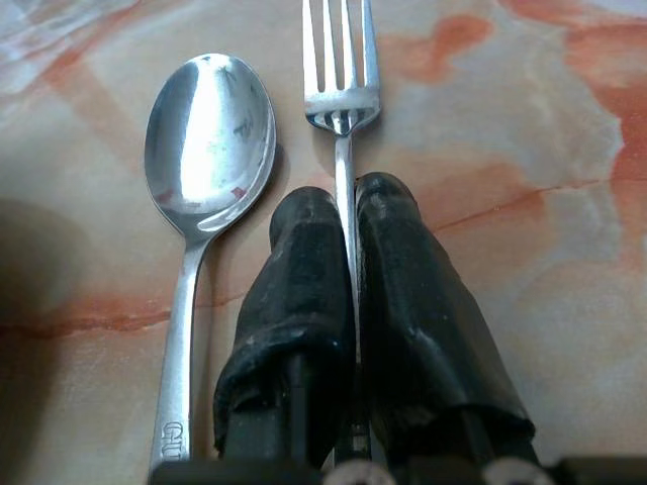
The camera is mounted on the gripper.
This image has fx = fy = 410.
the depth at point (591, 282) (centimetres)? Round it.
Close to 9 cm.
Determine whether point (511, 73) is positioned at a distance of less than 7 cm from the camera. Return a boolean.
False
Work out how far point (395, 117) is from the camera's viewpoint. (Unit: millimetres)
It's roughly 131 mm from the lens.
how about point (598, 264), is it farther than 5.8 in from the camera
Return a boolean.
False
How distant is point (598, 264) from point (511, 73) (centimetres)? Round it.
7 cm
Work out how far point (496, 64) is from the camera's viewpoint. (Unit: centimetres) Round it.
Looks like 14 cm.
